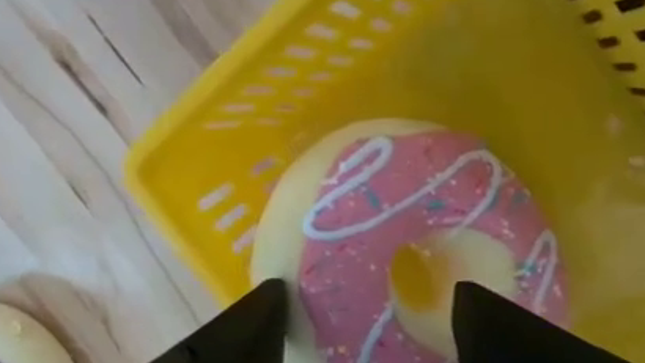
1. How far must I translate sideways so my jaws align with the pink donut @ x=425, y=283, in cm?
Roughly 1.1 centimetres right for the pink donut @ x=425, y=283.
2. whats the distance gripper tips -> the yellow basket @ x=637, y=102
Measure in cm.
The yellow basket @ x=637, y=102 is 8.5 centimetres away.
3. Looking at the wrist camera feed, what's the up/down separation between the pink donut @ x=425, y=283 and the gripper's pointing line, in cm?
Shift 0.5 centimetres up to line up.
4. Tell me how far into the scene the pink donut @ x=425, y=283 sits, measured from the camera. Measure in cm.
Somewhere near 10.6 centimetres.
